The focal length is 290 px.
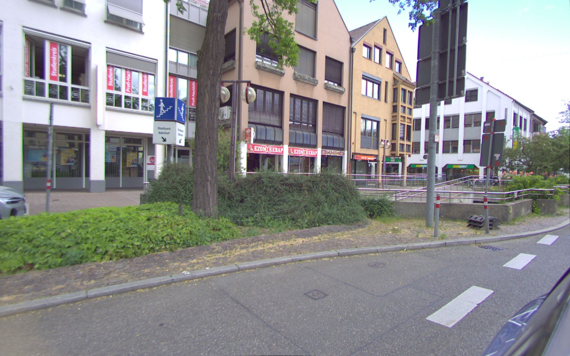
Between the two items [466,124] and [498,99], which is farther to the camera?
[466,124]

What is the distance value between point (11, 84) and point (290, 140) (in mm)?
14194

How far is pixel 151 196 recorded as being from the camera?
8.61 meters

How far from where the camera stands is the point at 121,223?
4779 millimetres

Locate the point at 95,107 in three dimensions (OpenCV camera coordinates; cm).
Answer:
(-922, -321, 1462)

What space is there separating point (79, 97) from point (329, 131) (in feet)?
57.9

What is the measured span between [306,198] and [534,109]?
164 ft

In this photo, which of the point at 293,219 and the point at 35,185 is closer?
the point at 293,219

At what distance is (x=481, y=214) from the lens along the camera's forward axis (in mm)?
8193

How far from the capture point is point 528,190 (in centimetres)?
1180

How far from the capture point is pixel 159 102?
31.1ft

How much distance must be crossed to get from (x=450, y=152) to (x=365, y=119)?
72.9ft

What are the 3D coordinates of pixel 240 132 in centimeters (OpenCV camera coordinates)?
(-238, -240, 1728)

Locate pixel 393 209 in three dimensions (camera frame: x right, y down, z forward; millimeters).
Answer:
(3557, 1081, 9359)

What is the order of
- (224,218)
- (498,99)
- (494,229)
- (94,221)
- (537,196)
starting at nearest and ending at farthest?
(94,221) → (224,218) → (494,229) → (537,196) → (498,99)

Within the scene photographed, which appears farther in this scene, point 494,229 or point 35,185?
point 35,185

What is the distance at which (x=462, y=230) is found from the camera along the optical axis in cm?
749

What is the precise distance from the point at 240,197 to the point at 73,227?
462cm

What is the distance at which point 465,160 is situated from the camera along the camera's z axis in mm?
39575

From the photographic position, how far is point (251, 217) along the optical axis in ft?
25.1

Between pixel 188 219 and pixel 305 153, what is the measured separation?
15.7 meters

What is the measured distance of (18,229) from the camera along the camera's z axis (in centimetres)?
427

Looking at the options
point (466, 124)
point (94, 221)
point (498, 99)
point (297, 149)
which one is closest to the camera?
point (94, 221)
